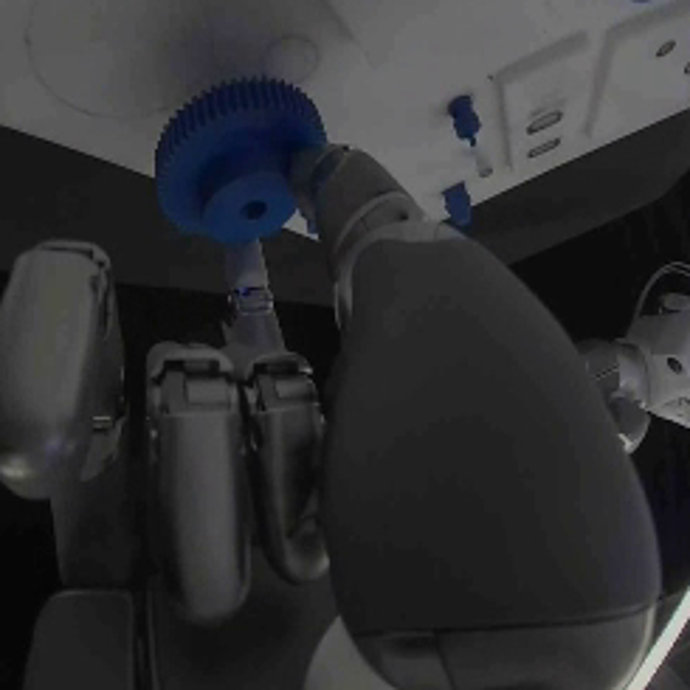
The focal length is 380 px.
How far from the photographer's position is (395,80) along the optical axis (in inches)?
6.01

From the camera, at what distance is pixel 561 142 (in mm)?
232

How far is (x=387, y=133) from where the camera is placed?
0.627ft

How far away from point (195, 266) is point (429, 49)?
218 mm

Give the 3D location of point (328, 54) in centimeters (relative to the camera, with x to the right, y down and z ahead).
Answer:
(-0.6, -8.9, 12.9)

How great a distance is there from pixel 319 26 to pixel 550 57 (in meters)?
0.118

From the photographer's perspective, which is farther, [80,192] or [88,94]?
[80,192]

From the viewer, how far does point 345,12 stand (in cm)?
9.9

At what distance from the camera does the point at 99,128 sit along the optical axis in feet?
0.394

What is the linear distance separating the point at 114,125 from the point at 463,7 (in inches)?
5.35

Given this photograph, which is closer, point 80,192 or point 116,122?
point 116,122

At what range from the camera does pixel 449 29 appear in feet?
0.424

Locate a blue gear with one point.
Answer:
(237, 159)

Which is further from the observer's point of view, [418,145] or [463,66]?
[418,145]

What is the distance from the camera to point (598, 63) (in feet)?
0.525

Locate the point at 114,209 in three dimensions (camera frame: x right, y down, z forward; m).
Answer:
(-0.128, -0.058, 0.181)

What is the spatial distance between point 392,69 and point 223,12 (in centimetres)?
7.7

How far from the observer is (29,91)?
0.090 m
